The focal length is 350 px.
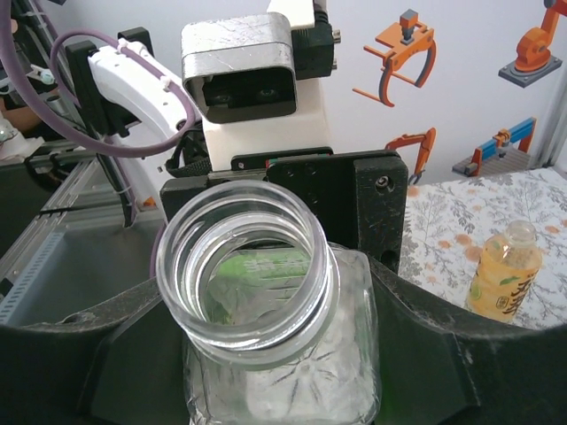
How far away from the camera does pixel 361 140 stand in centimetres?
81.1

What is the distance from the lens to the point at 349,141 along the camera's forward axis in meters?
0.810

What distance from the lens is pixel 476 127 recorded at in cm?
80.1

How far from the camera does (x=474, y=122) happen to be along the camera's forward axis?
794 millimetres

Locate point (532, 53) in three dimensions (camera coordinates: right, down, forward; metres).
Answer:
(0.500, -0.320, 0.700)

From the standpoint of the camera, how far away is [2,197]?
3.798ft

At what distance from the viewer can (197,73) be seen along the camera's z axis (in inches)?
4.81

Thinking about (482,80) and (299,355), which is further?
(482,80)

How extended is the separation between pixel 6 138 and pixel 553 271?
155.0 cm

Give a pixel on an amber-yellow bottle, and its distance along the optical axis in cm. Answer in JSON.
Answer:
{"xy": [503, 271], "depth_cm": 40.5}

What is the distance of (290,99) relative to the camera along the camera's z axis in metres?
0.140

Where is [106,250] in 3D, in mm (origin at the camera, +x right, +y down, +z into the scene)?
(-409, 89, 795)

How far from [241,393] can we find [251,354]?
0.017 metres

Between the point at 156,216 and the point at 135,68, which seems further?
the point at 156,216

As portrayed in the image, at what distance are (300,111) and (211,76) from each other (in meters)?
0.048

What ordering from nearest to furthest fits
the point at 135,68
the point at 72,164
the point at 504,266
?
the point at 135,68, the point at 504,266, the point at 72,164

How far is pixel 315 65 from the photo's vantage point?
140 millimetres

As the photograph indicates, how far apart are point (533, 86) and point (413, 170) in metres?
0.301
